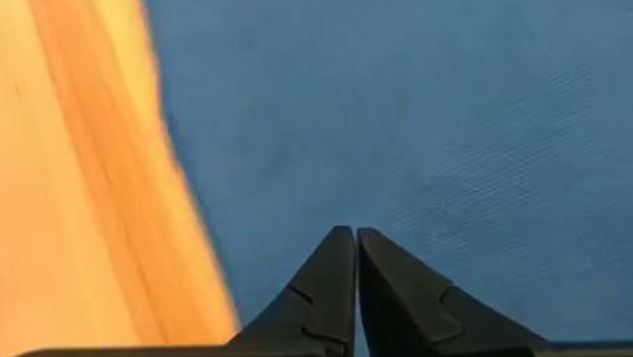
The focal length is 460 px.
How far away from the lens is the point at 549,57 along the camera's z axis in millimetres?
124

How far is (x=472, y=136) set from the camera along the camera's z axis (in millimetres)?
127

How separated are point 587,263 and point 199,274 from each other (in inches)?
4.43

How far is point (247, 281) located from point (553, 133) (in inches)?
3.86

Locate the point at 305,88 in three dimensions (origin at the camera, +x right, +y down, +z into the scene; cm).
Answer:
(-0.4, -3.0, 15.1)

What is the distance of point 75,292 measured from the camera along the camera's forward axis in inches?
6.72

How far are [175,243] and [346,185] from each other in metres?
0.06

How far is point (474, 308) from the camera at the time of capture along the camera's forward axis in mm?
68

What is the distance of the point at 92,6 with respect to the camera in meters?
0.20

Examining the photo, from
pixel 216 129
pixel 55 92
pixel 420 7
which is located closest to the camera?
pixel 420 7

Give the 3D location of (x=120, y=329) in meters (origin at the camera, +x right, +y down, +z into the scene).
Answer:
(-0.068, 0.052, 0.160)

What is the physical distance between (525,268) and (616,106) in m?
0.05

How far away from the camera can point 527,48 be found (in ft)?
0.41

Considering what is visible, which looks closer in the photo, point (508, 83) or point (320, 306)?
point (320, 306)

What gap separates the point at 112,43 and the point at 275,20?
7.6 centimetres

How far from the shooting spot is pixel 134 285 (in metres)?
0.16

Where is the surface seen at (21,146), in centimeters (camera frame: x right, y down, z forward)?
(-12.7, -1.4, 19.8)

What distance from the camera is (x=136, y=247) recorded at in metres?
0.16

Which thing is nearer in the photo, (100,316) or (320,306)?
(320,306)

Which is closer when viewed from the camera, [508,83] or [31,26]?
[508,83]

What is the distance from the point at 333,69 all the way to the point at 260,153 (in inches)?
1.42

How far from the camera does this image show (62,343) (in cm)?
16.8

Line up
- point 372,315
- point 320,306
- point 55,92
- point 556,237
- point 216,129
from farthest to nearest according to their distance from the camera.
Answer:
point 55,92 → point 216,129 → point 556,237 → point 372,315 → point 320,306
